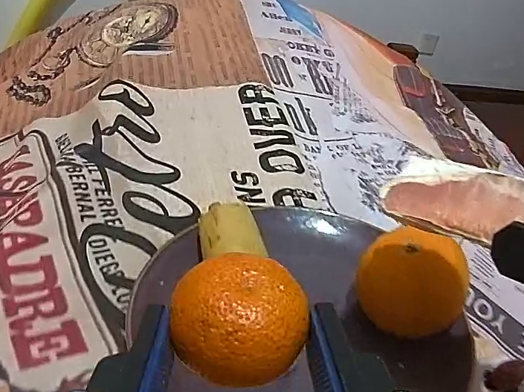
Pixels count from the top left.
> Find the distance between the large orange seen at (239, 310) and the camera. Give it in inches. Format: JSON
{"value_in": 4}
